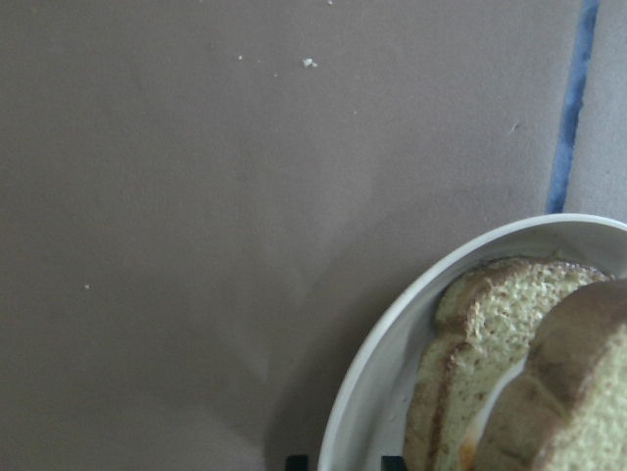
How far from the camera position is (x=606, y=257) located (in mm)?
178

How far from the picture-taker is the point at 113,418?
15.3 cm

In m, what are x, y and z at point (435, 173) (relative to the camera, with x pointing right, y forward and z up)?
(0.049, 0.183, 0.026)

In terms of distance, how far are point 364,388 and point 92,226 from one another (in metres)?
0.11

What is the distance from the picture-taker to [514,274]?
0.535 ft

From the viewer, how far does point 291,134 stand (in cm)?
16.6

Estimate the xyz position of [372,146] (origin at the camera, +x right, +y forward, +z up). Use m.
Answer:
(0.023, 0.175, 0.035)

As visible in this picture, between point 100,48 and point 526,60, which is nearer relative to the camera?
point 100,48

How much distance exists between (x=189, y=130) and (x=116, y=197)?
3.3 centimetres

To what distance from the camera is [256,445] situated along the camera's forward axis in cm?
16.7

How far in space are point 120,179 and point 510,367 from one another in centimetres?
14.8

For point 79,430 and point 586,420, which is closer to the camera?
point 586,420

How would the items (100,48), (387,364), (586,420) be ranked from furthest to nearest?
(387,364) → (100,48) → (586,420)

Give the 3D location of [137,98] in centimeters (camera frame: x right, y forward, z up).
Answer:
(-5.8, 15.0, 4.6)

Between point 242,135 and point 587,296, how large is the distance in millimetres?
120

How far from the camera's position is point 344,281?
0.17m

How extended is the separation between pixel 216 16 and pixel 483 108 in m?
0.11

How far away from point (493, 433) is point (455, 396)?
2.1 cm

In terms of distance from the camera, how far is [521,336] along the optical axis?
0.534ft

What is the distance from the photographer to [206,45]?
6.13 inches

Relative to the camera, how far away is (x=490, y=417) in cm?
13.7

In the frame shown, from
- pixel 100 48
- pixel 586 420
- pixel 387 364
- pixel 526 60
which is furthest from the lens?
pixel 526 60
